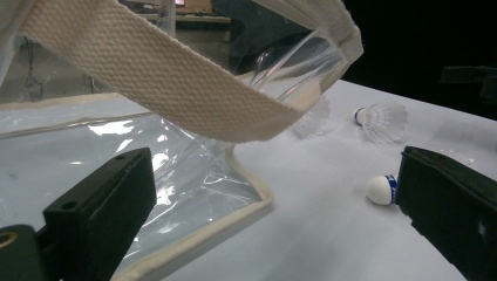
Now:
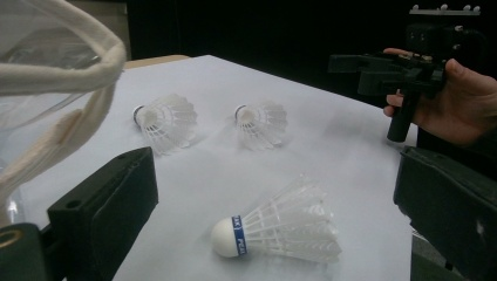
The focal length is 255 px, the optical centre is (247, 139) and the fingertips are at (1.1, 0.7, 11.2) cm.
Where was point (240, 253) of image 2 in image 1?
[392, 201]
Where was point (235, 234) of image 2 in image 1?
[389, 184]
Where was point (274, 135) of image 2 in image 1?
[393, 133]
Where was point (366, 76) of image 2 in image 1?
[491, 80]
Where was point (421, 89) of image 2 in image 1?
out of view
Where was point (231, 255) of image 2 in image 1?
[383, 203]
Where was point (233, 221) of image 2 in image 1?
[387, 177]
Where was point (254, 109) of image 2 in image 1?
[374, 110]
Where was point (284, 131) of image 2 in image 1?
[403, 130]
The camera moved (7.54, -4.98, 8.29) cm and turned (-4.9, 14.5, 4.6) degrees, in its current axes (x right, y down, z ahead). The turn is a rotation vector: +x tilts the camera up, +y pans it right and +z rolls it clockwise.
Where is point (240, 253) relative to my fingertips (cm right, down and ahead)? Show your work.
Same point in image 1: (392, 201)
Lens distortion: small
With the camera's turn undone = (392, 201) rotated by (4.9, -14.5, -4.6) degrees = (318, 165)
Parallax in y = 165 - 253 = -88 px
Pixels from centre = 165 - 139 = 26 px
Depth = (focal length × move down - pixels from centre × move ahead) / parallax = (255 × (-4.98) - 26 × 8.29) / (-88) = (-1269.9 - 215.54) / (-88) = -1485.44 / (-88) = 16.9 cm
Right of the camera = (x - centre x) × depth / focal length = (240 - 247) × 16.9 / 255 = -0.5 cm
Down from the camera = (y - centre y) × depth / focal length = (253 - 139) × 16.9 / 255 = 7.6 cm
From the fingertips = (right, down, depth) - fingertips = (-0.5, 7.6, 16.9) - (1.1, 0.7, 11.2) = (-1.6, 6.9, 5.7) cm
Is that point where the fingertips would close? no
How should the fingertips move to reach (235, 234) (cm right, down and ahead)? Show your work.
Same point in image 1: (389, 184)
Lens distortion: small
With the camera's turn undone = (389, 184) rotated by (4.9, -14.5, -4.6) degrees = (315, 151)
Parallax in y = 151 - 234 = -83 px
Pixels from centre = 151 - 139 = 12 px
Depth = (focal length × move down - pixels from centre × move ahead) / parallax = (255 × (-4.98) - 12 × 8.29) / (-83) = (-1269.9 - 99.48) / (-83) = -1369.38 / (-83) = 16.5 cm
Right of the camera = (x - centre x) × depth / focal length = (235 - 247) × 16.5 / 255 = -0.8 cm
Down from the camera = (y - centre y) × depth / focal length = (234 - 139) × 16.5 / 255 = 6.1 cm
From the fingertips = (right, down, depth) - fingertips = (-0.8, 6.1, 16.5) - (1.1, 0.7, 11.2) = (-1.9, 5.4, 5.3) cm
Is that point where the fingertips would close? no
